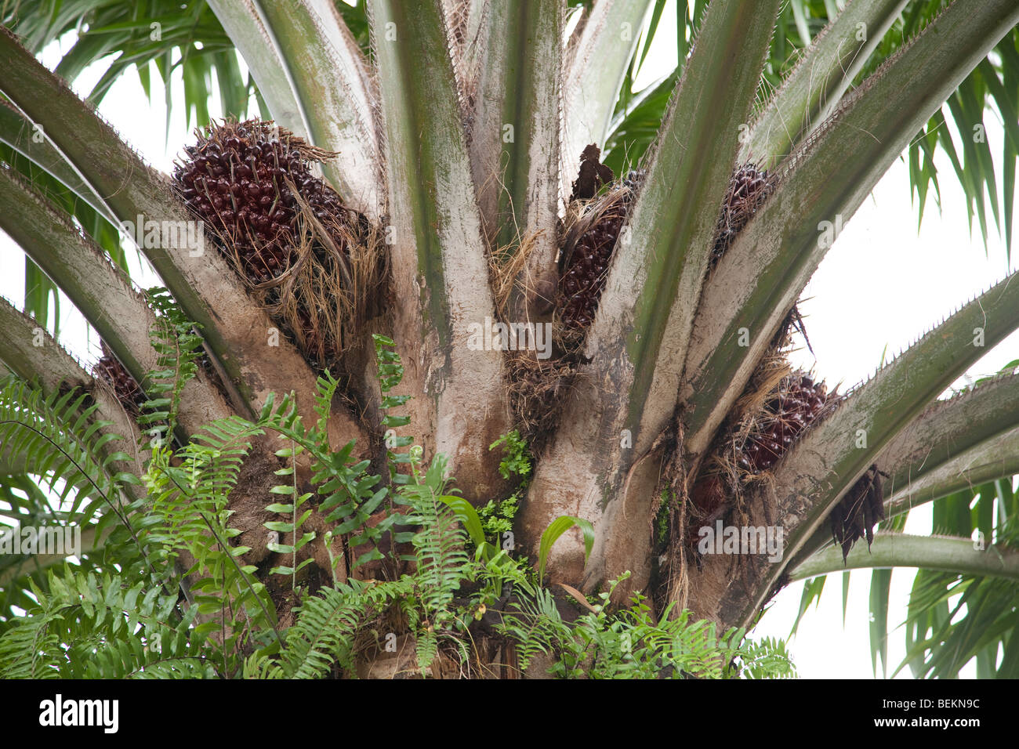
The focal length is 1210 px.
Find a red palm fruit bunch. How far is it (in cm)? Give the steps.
Pixel: (284, 230)
Opposite edges: (212, 124), (350, 326)
Size in the image = sqrt((350 - 212)^2 + (326 - 124)^2) = 245 px
Real size: about 40.0 cm
Distance from the camera = focal length * real size / size in the image = 1210 * 40.0 / 245 = 197.6 cm
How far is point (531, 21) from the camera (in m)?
1.871
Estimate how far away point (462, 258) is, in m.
1.890
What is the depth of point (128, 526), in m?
1.684
